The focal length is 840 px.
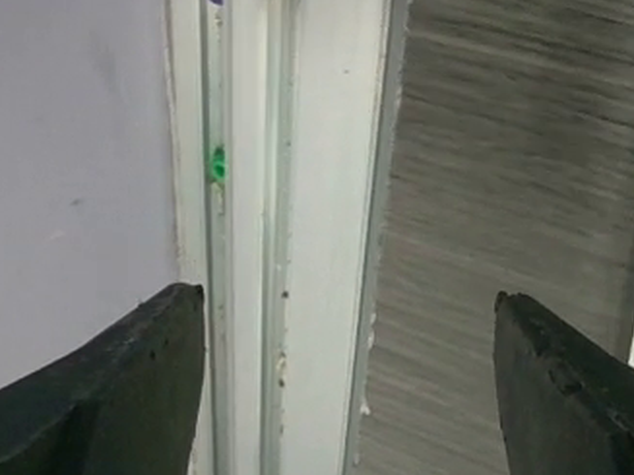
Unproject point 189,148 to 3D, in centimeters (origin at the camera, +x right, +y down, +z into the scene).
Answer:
(-3.8, -2.7, 25.5)

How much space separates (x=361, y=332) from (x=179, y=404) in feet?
0.261

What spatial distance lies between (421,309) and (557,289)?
0.033 metres

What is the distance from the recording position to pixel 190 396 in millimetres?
141

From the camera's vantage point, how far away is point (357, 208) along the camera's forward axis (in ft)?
0.620

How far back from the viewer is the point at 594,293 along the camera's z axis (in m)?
0.163

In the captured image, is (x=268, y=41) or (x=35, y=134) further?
(x=35, y=134)

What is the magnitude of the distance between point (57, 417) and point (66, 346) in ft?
0.561

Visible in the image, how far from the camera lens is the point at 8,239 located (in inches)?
8.53

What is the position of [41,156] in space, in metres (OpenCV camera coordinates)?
(-0.070, -0.021, 0.217)

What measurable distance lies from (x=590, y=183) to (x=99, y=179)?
0.144 metres

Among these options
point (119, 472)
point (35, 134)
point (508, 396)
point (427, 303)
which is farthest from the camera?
point (35, 134)

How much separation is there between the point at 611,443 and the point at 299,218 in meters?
0.135

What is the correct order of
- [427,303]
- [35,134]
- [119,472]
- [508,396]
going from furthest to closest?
[35,134] > [427,303] > [508,396] > [119,472]

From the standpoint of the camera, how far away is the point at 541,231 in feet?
0.529

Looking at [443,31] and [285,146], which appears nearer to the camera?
[443,31]

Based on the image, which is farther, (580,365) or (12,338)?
(12,338)

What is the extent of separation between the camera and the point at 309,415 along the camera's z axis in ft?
0.783

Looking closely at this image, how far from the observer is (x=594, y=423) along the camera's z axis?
8.6cm

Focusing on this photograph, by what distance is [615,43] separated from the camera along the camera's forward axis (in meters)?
0.135

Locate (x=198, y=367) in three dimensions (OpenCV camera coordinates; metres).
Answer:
(-0.020, 0.022, 0.147)

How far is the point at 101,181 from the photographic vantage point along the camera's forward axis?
24.2 centimetres
